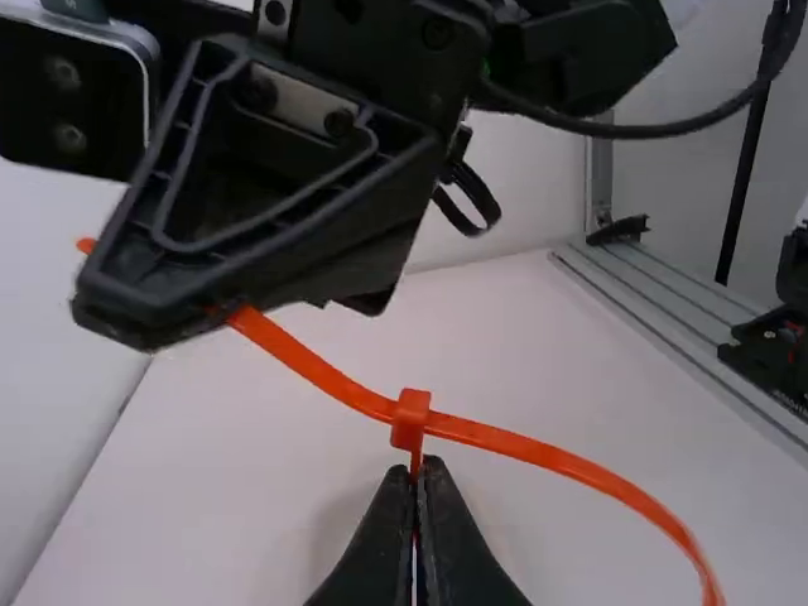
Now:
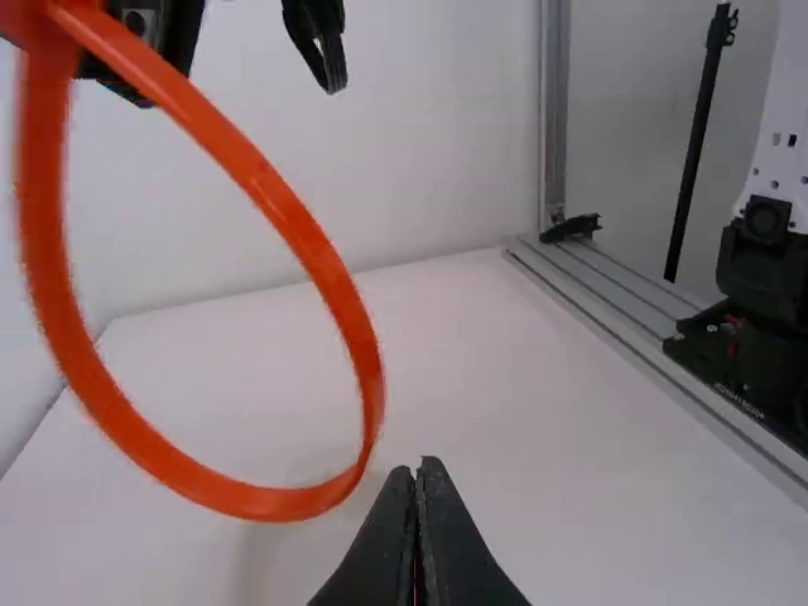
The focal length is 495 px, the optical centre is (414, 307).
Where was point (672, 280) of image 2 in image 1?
[724, 283]
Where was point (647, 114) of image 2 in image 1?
[697, 112]
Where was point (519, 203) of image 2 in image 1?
[565, 205]
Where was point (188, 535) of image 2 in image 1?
[259, 527]
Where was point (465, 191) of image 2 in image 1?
[510, 194]
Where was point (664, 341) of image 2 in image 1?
[719, 347]
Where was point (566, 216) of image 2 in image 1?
[613, 218]
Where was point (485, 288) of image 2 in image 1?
[532, 291]
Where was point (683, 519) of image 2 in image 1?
[740, 526]
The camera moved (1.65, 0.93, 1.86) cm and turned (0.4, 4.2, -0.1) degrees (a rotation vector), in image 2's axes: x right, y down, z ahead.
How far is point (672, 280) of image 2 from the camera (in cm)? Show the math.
In image 1: (724, 283)
Lens distortion: small
Corrected for the turn = (724, 283) rotated by (-0.4, -4.2, 0.1) degrees = (676, 288)
Parallax in y = 288 − 280 = 8 px, too small to triangulate
Depth by eye ≈ 85.5 cm
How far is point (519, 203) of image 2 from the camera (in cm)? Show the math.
In image 1: (565, 205)
Lens distortion: small
Corrected for the turn = (565, 205) rotated by (-0.4, -4.2, 0.1) degrees = (526, 211)
Parallax in y = 211 − 203 = 8 px, too small to triangulate
Depth by eye ≈ 89.5 cm
